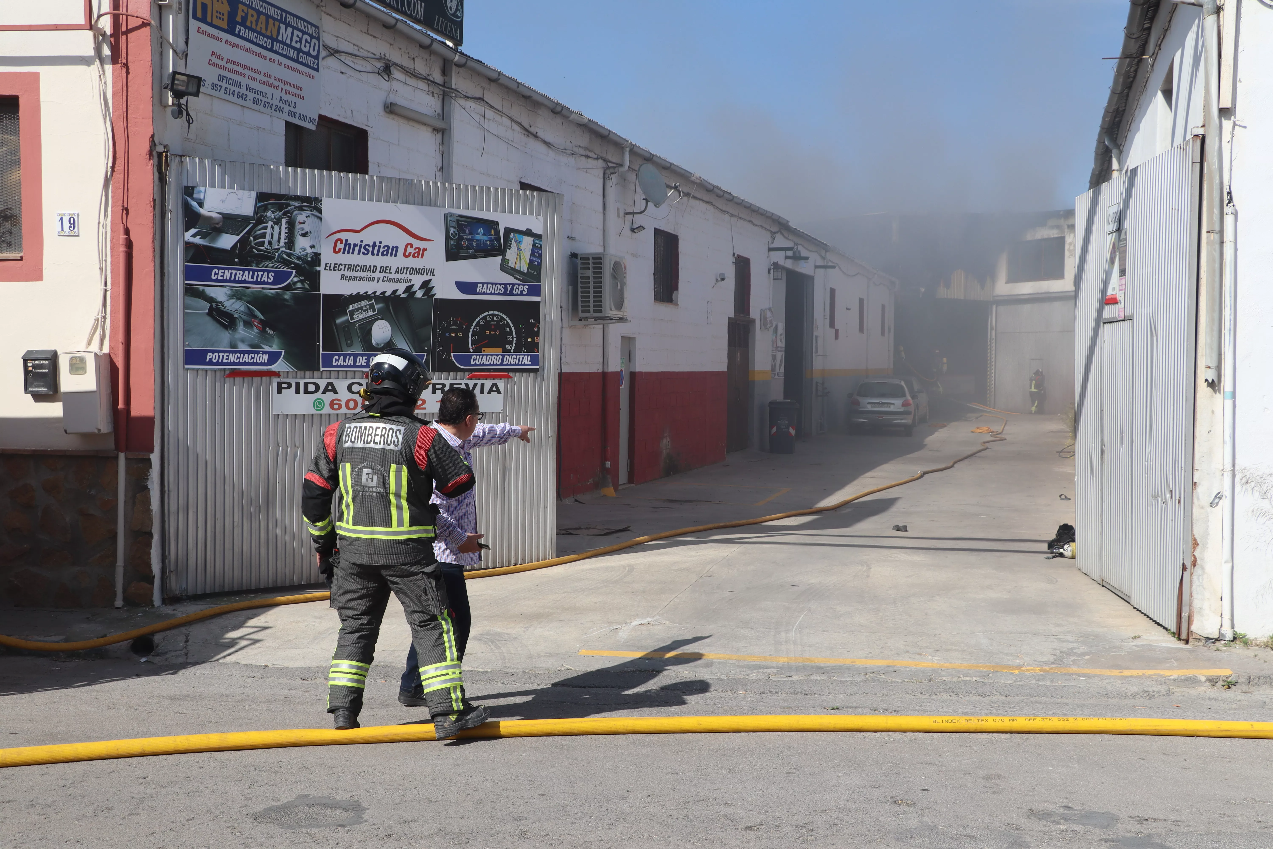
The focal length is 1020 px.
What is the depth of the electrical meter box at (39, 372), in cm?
722.7
